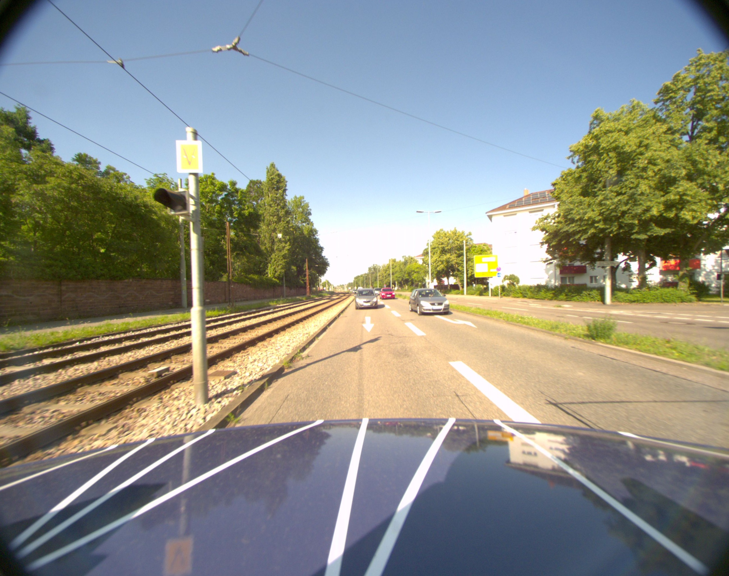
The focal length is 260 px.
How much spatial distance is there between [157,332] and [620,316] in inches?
857

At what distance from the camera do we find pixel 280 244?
42.4 m

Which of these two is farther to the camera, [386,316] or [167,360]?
[386,316]

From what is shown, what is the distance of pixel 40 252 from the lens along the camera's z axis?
1229 cm

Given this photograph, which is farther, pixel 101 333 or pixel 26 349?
pixel 101 333

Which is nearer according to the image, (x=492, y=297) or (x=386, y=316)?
(x=386, y=316)

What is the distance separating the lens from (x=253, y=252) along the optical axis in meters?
28.8

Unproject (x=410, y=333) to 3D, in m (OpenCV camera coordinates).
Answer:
(1.62, 1.54, 9.24)

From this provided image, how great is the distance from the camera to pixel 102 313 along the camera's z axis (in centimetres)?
1457

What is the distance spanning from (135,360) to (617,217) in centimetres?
2608

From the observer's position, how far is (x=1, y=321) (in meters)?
10.5

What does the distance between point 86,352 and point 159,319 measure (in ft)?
20.4

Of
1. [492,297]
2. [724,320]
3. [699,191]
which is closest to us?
[724,320]

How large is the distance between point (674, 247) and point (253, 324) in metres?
30.9

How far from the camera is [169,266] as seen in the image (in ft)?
63.9

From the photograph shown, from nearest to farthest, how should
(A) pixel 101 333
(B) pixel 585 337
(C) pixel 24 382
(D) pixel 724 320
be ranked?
(C) pixel 24 382 < (B) pixel 585 337 < (A) pixel 101 333 < (D) pixel 724 320

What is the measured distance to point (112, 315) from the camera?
15.1 meters

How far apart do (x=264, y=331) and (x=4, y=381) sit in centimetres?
624

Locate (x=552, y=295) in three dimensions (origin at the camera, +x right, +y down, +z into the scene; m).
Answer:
(17.98, 0.40, 24.69)

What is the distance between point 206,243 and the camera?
73.4ft

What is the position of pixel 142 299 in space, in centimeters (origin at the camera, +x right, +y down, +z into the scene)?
(-1505, 61, 1726)

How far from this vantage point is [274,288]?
139 feet

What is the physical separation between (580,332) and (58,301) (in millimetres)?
22044
